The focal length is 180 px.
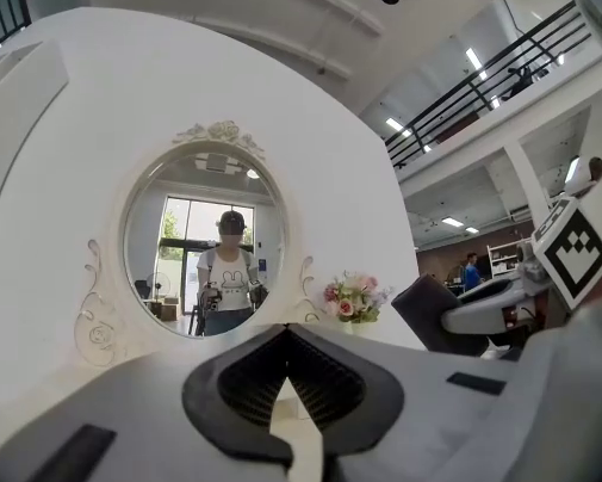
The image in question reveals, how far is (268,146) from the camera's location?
599 millimetres

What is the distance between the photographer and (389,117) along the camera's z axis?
14.223 feet

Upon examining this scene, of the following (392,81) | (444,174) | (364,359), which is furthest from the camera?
(392,81)

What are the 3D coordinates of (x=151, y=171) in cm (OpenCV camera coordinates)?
(-42.6, -19.8, 39.6)

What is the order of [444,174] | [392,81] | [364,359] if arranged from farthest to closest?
[392,81], [444,174], [364,359]

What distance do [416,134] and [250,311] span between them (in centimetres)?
379.2

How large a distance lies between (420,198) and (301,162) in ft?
10.82

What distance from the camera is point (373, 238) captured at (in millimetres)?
762

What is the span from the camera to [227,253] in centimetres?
49.3

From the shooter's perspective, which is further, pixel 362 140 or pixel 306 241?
pixel 362 140

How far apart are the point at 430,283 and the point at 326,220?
1.537ft

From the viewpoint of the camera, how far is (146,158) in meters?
0.38

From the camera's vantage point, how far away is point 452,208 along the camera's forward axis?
3512 mm

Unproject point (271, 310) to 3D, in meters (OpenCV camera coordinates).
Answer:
(-0.077, 0.187, 0.460)

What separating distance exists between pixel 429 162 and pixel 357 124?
6.927 ft

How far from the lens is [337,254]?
0.62 m

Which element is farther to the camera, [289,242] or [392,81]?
[392,81]

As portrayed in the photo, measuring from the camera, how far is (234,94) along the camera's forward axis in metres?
0.59

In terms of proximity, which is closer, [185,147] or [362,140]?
[185,147]

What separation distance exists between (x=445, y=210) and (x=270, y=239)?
15.636ft

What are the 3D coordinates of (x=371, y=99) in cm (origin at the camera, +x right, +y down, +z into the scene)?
(173.7, -332.4, 345.7)

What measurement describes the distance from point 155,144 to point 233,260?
1.414 ft

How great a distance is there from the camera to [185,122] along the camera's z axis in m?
0.46
